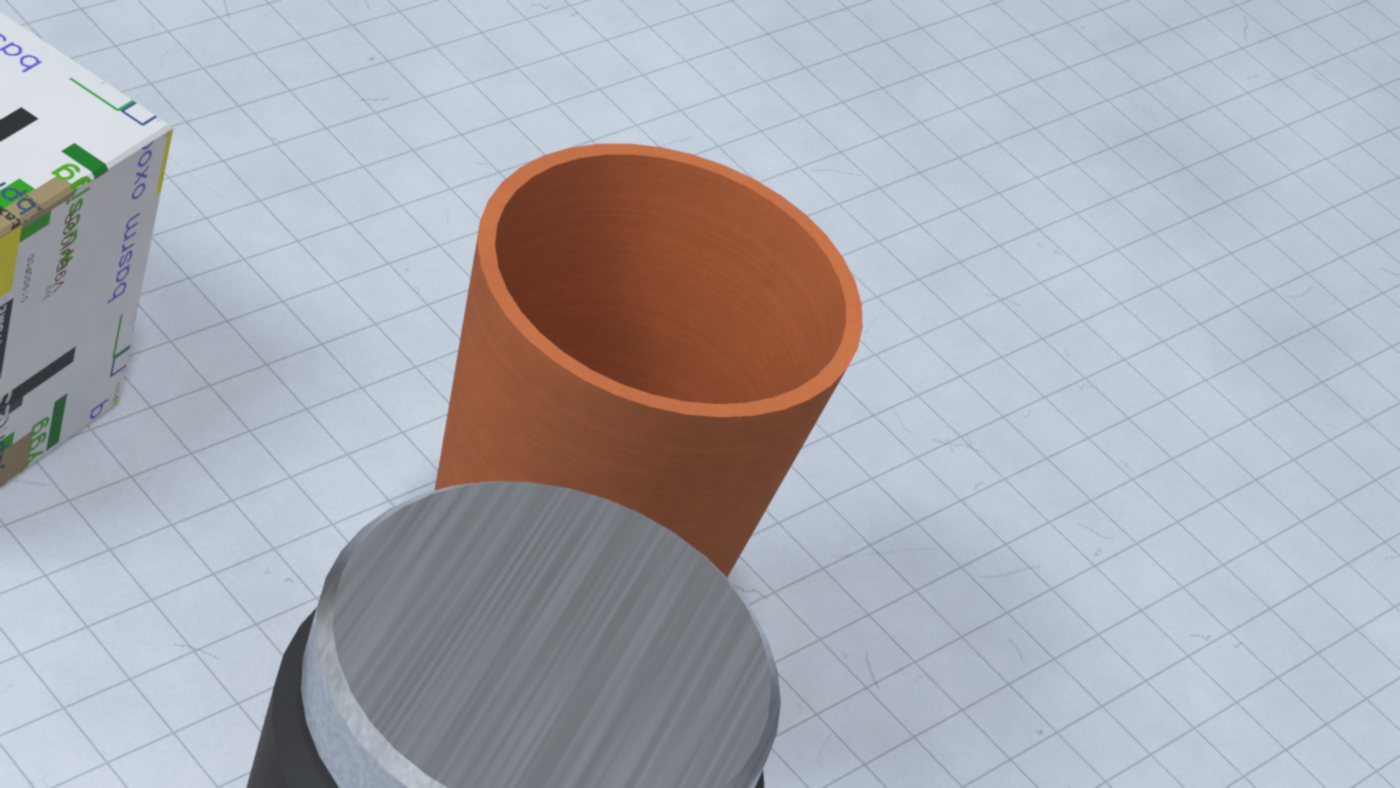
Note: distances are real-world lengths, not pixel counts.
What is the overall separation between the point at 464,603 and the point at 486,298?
0.096 metres

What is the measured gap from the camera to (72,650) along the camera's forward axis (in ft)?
1.850

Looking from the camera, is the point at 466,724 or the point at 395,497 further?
the point at 395,497

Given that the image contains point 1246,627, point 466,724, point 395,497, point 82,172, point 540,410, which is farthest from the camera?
point 1246,627

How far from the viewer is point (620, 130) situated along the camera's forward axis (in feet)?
2.372

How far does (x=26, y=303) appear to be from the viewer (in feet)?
1.812

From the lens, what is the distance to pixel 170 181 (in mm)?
666

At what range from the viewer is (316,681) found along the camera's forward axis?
15.95 inches

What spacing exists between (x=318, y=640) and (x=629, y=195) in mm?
156

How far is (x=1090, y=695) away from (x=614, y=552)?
0.223 metres

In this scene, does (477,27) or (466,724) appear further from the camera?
(477,27)

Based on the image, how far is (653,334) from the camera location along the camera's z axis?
0.560m

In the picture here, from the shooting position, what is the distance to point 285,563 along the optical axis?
594mm

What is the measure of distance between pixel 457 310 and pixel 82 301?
0.361 ft

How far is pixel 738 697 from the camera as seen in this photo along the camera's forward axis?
1.368ft

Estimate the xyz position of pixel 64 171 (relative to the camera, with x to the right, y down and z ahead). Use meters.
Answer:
(-0.116, -0.041, 0.545)

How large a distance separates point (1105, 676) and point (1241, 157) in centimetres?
20.4

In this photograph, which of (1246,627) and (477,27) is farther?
(477,27)

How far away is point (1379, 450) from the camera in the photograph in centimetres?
71.4

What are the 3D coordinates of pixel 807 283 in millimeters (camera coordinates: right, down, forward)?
(19, -20, 534)

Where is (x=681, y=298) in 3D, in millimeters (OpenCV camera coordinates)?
(-3, -18, 554)

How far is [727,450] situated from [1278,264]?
297 millimetres

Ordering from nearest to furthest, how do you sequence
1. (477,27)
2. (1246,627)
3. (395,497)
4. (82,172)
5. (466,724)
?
(466,724) → (82,172) → (395,497) → (1246,627) → (477,27)
